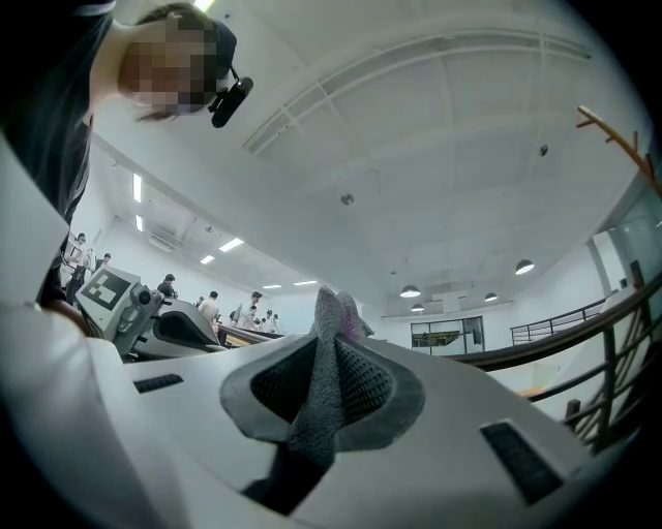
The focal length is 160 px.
- What distance is the spot at (375, 137) from the camera at? Reply in plain English.
- The spot at (375, 137) is at a depth of 196 cm.
- I need to know: is the spot at (316, 212) over 500 cm from the camera? Return a boolean.
- false
- camera to the spot at (439, 337) distance pls
Reply in plain English.
- From where the picture was taken, the spot at (439, 337) is about 562 cm away.
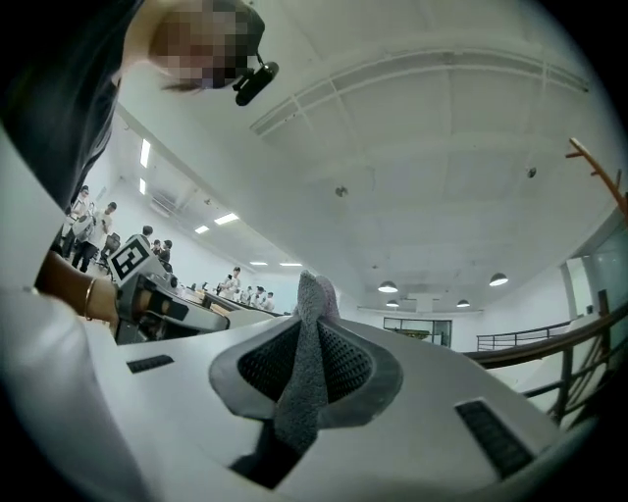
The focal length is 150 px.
- What distance is the spot at (361, 151) from the camera at? Reply in plain English.
- The spot at (361, 151) is at a depth of 219 cm.
- I need to know: is the spot at (375, 314) over 1200 cm from the camera? Return a boolean.
- false
- camera to the spot at (395, 248) distance pls
Reply in plain English.
- From where the picture was taken, the spot at (395, 248) is about 411 cm away.
